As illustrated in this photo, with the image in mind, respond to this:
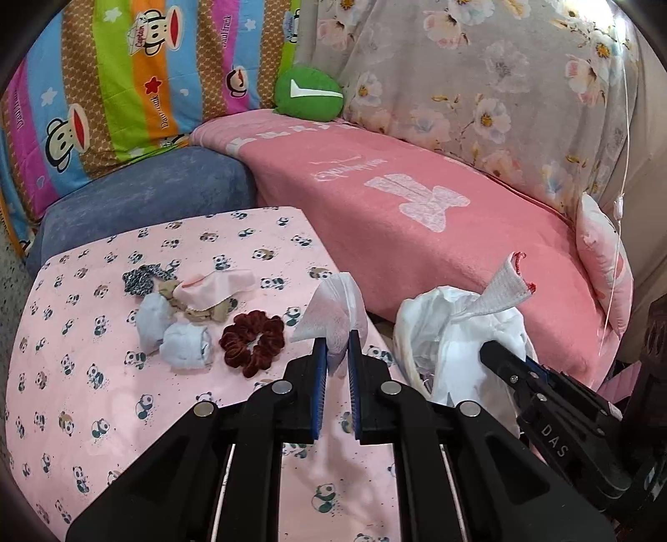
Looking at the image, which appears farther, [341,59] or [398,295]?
[341,59]

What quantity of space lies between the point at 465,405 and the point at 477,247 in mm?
468

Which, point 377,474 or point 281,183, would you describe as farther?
point 281,183

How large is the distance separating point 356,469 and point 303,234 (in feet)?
1.256

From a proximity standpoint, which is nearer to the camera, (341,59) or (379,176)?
(379,176)

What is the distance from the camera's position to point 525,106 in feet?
1.922

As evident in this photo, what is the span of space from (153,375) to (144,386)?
2.0cm

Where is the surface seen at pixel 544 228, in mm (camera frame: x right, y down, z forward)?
(640, -140, 605)

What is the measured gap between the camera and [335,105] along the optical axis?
1.065 meters

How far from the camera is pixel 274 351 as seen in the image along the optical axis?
0.264m

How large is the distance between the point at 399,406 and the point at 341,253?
0.527 metres

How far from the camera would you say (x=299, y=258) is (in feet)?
1.353

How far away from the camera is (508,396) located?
128 mm

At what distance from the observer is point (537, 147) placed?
0.643 metres

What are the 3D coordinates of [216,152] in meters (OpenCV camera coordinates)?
(-0.440, -0.430, 0.766)

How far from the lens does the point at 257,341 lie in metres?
0.284

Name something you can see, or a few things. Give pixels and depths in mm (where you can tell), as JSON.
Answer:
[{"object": "thin white tissue", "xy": [334, 317], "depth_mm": 136}, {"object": "dark red scrunchie", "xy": [252, 341], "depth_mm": 282}, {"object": "pink blanket", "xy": [417, 217], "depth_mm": 488}, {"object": "panda-print table", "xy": [83, 396]}, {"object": "black-and-white hair tie", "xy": [138, 279]}, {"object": "glove", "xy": [504, 288], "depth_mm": 150}]

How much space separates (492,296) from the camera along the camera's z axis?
156mm
